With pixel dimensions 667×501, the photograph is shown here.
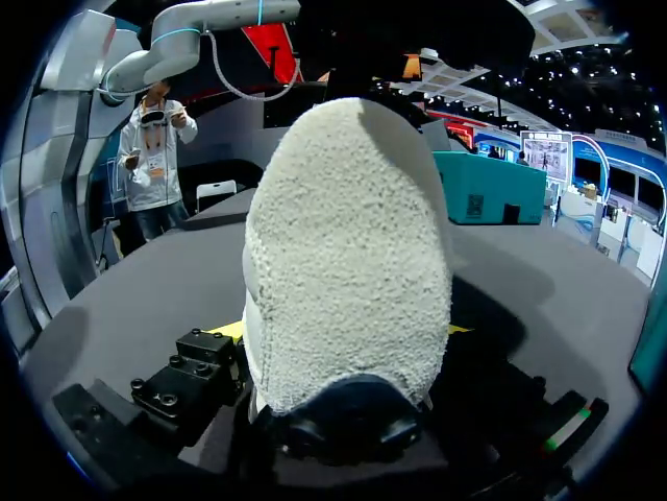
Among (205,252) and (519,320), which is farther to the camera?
(205,252)

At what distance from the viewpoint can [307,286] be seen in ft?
0.177

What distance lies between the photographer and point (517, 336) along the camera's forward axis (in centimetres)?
11.9

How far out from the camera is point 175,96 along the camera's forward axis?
206.6 cm

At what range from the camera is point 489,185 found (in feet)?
1.170

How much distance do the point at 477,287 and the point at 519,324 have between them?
6.6cm

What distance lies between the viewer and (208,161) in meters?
2.333

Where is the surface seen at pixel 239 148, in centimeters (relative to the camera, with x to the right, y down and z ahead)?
(-120.9, -111.4, 234.7)

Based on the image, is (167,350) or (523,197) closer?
(167,350)

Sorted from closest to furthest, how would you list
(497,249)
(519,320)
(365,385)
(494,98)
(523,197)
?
(365,385) → (519,320) → (497,249) → (523,197) → (494,98)

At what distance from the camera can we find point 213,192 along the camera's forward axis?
199.8 cm

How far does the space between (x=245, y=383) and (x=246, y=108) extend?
2923 millimetres

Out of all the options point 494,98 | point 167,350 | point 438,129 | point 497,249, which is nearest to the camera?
point 167,350

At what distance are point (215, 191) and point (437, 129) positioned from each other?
2091 millimetres

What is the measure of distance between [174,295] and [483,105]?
768.6 cm

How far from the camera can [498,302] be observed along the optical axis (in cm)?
16.3

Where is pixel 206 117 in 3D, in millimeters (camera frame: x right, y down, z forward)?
(-1706, -1591, 2177)

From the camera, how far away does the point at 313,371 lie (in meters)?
0.051

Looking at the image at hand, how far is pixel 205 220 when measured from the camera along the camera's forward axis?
447 millimetres

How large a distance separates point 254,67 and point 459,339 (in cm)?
397.7

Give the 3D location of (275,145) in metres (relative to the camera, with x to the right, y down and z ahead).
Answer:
(-0.741, -1.118, 2.383)

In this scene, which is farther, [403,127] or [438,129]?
[438,129]

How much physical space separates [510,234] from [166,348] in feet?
1.709
